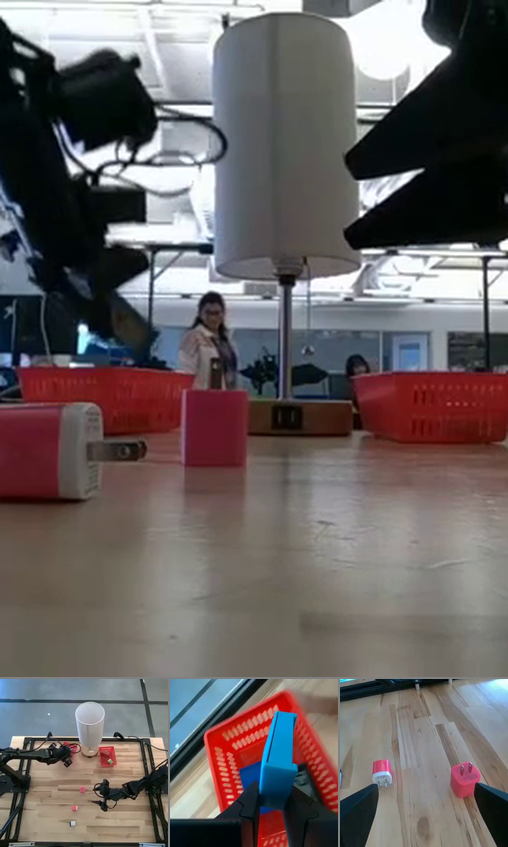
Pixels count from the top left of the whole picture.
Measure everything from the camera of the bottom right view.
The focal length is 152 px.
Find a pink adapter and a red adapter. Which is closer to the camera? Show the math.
Pink adapter: at (465, 779), depth ≈ 20.2 cm
Red adapter: at (381, 772), depth ≈ 23.9 cm
Depths: 20.2 < 23.9
Answer: pink adapter
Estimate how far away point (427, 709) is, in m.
0.40
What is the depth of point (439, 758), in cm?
28.4
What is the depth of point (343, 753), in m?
0.33
